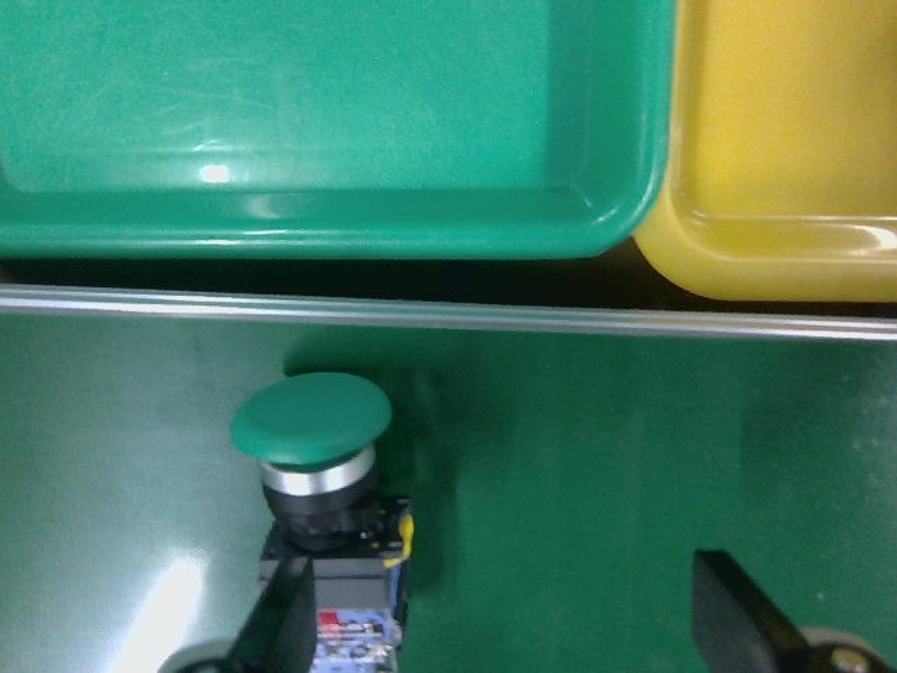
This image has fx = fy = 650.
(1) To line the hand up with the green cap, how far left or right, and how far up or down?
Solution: Left: 1.9 inches and up: 1.4 inches
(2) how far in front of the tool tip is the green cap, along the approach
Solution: 0.4 inches
